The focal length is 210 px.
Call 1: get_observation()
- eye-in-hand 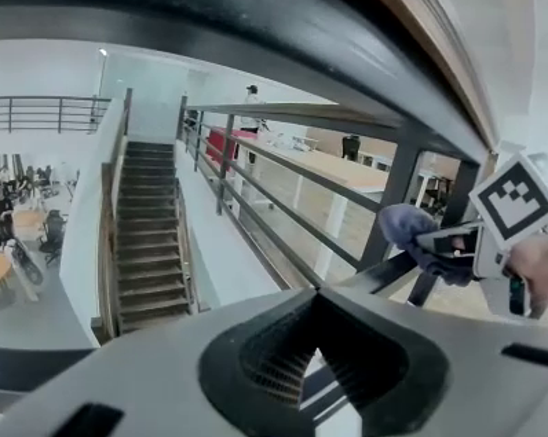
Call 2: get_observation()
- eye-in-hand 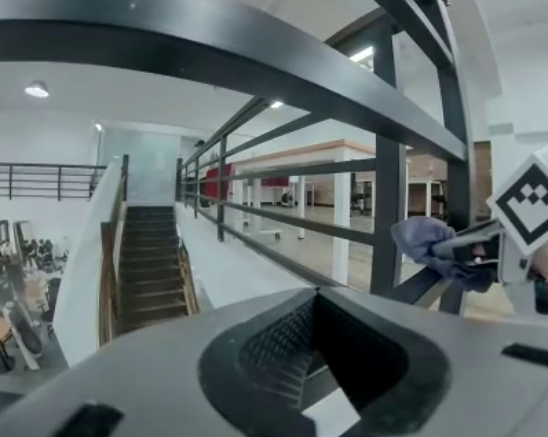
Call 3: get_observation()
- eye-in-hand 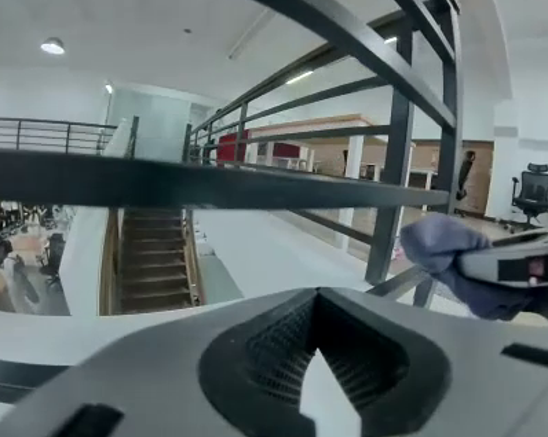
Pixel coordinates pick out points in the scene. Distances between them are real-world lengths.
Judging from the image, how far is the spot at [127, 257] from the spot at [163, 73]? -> Roughly 4.64 m.
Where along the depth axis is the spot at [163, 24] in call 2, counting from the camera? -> Roughly 0.15 m.
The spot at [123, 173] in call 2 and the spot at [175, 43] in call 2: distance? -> Roughly 5.97 m.
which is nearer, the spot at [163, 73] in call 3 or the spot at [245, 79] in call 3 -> The spot at [163, 73] in call 3.
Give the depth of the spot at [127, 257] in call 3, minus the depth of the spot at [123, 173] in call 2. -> -1.03 m.
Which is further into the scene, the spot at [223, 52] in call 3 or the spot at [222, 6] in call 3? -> The spot at [223, 52] in call 3.
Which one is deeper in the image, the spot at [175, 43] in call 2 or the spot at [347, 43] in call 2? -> The spot at [347, 43] in call 2.
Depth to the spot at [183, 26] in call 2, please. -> Roughly 0.15 m.
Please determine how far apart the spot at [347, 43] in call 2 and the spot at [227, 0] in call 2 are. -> Roughly 0.45 m.
